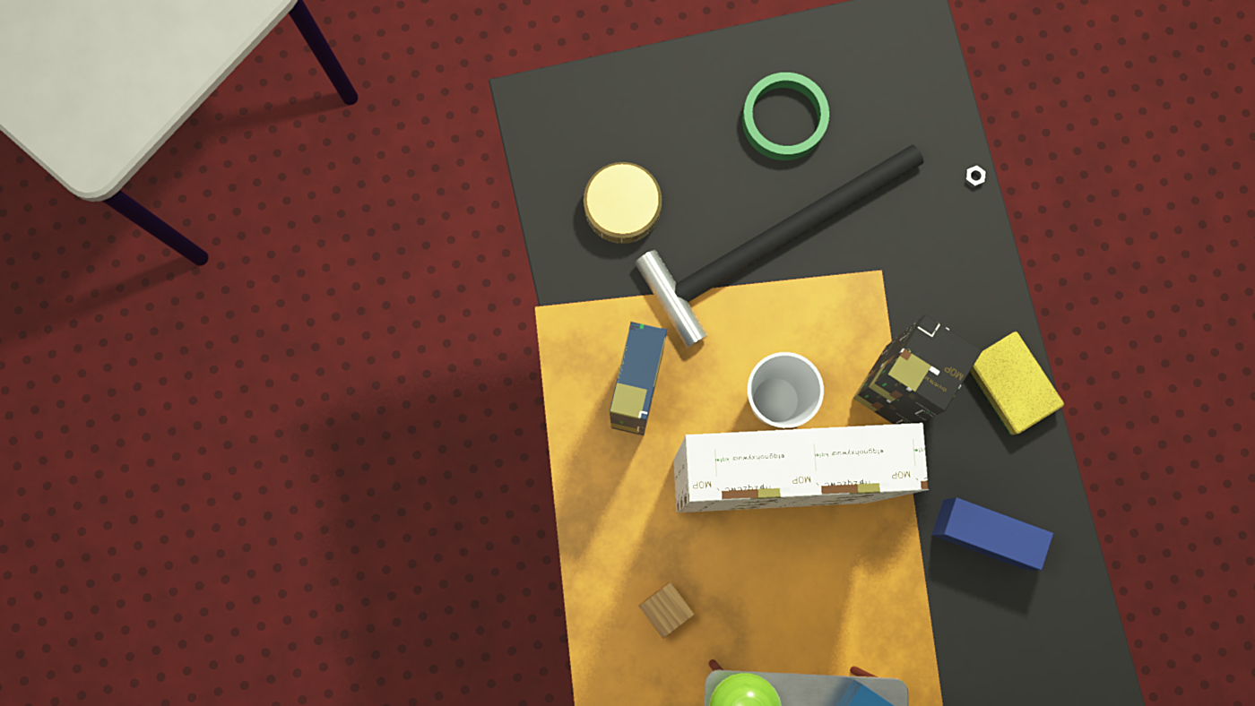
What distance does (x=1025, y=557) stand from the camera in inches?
53.62

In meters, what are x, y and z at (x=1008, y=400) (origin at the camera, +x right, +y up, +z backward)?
(0.405, -0.051, -1.414)

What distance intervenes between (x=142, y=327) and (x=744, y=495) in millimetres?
1472

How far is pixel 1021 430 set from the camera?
1.410 metres

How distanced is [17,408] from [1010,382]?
5.450 feet

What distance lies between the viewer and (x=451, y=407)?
7.366 feet

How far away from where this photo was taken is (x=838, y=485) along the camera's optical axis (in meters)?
1.135

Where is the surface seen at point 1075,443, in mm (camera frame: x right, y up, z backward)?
(754, -153, -2237)

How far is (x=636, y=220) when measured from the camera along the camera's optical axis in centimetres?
143.8

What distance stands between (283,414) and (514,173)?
938 mm

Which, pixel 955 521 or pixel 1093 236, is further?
pixel 1093 236

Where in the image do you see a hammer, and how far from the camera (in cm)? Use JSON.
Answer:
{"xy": [763, 245], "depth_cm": 144.3}

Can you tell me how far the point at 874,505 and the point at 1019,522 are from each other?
15.1 centimetres

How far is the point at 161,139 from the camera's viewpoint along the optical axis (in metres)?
1.850

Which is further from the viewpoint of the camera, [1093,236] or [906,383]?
[1093,236]

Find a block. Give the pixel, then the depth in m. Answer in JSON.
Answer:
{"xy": [666, 609], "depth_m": 1.369}

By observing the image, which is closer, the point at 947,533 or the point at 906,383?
the point at 906,383

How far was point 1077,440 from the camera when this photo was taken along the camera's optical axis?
2238 millimetres

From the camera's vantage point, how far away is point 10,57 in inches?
73.06
